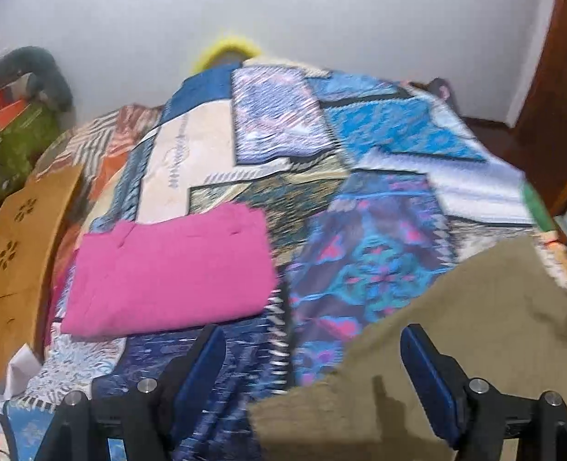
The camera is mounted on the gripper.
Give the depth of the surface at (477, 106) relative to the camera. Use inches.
62.4 in from the camera.
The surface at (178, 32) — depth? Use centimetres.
Somewhere near 103.0 cm.
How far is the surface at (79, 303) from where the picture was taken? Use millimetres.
Roughly 258 mm.
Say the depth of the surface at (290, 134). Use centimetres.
Maybe 47.5 cm.
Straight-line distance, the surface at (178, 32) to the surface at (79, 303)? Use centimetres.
Looks like 130.5 cm.
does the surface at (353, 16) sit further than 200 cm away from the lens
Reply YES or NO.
NO
